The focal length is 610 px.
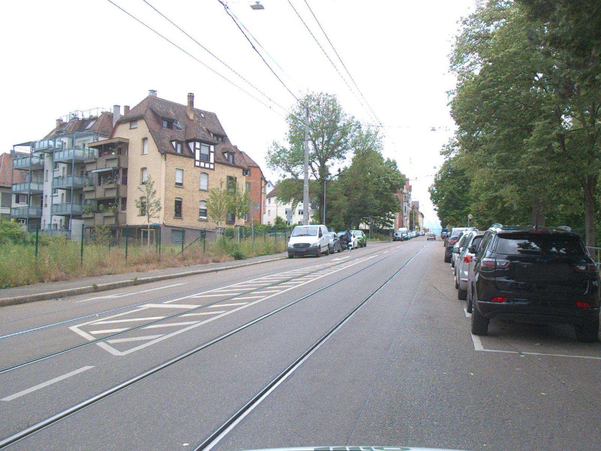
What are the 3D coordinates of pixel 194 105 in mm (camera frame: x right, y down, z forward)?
(-12303, -13300, 71016)

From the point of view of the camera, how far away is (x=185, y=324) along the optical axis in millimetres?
9906

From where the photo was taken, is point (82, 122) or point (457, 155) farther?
point (82, 122)

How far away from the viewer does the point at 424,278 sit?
19354mm

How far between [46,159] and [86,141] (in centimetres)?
759

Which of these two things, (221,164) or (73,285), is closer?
(73,285)

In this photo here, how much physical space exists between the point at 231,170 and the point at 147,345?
206ft

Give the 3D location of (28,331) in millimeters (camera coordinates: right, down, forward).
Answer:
(-4139, 1542, 9461)

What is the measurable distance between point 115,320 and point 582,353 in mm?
7273

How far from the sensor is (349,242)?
44.8m

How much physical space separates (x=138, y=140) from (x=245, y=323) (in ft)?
194

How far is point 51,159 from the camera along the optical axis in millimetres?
77292

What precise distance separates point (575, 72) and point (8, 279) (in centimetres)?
1464

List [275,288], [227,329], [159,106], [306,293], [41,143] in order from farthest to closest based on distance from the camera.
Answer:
[41,143]
[159,106]
[275,288]
[306,293]
[227,329]

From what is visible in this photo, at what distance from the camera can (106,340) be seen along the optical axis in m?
8.59

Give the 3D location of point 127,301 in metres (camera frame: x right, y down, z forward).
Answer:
(-3.68, 1.55, 13.15)

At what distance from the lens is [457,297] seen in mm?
14246

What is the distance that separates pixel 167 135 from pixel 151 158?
2.99 metres

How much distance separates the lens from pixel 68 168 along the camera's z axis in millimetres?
74611

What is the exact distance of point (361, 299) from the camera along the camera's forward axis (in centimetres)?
1311

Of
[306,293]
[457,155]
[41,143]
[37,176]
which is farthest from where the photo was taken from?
[37,176]

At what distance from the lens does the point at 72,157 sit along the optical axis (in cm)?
7098

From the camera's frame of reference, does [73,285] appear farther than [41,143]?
No
